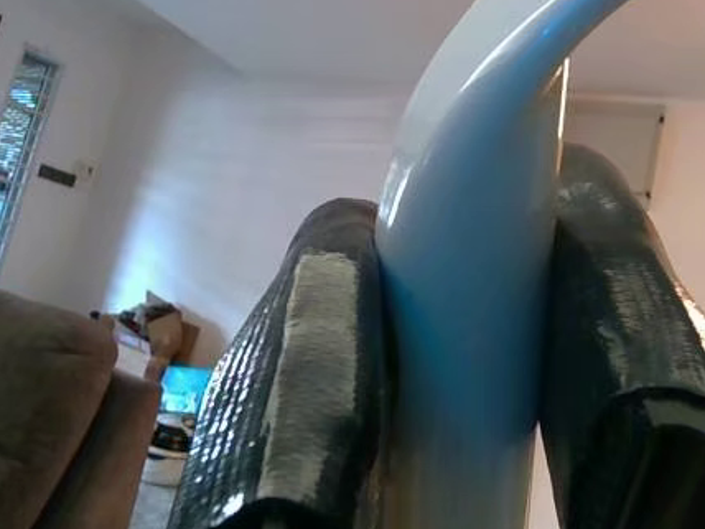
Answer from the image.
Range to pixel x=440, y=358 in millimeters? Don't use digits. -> seventy-seven millimetres
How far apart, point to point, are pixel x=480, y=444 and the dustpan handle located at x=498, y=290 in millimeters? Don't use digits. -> twenty-two millimetres
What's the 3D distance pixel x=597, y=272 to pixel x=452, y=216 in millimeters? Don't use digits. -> sixteen millimetres
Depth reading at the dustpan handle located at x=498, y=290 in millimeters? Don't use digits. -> seventy-two millimetres
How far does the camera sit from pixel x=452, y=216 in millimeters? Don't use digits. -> sixty-nine millimetres
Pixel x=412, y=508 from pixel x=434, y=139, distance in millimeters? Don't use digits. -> fifty millimetres
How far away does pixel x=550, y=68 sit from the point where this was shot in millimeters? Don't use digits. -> sixty-five millimetres
